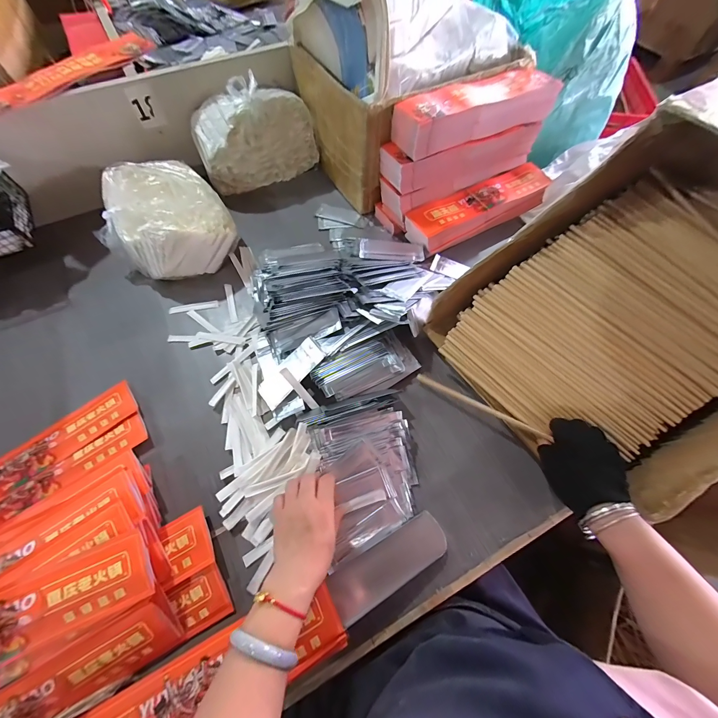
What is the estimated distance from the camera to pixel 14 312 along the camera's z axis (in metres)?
0.587

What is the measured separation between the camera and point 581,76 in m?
0.701

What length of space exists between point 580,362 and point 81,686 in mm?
722

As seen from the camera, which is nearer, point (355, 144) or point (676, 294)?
point (676, 294)

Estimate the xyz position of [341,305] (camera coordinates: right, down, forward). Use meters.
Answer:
(-0.029, -0.088, 0.519)

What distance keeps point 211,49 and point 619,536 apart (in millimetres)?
1585

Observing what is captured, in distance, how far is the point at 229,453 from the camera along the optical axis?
47.5 cm

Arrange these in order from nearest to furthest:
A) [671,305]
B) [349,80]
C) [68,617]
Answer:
[68,617] → [671,305] → [349,80]

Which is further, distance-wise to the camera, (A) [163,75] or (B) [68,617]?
(A) [163,75]

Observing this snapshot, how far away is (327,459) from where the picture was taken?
0.445 m

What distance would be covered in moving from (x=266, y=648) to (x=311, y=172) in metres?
0.878

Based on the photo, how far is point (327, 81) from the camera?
1.854 feet

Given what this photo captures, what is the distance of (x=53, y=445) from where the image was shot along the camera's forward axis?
0.471m

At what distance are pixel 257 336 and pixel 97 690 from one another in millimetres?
472

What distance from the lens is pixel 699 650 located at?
0.889ft

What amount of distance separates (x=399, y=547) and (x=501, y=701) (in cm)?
59.9

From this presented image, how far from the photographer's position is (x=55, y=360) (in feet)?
1.799

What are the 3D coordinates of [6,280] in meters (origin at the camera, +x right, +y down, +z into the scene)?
(-0.682, -0.151, 0.608)

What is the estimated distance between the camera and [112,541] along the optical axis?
365mm

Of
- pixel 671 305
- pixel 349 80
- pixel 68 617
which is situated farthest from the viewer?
pixel 349 80

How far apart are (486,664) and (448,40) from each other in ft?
3.068

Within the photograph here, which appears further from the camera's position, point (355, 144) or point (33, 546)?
point (355, 144)

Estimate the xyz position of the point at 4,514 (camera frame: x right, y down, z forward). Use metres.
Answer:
(-0.484, 0.213, 0.429)
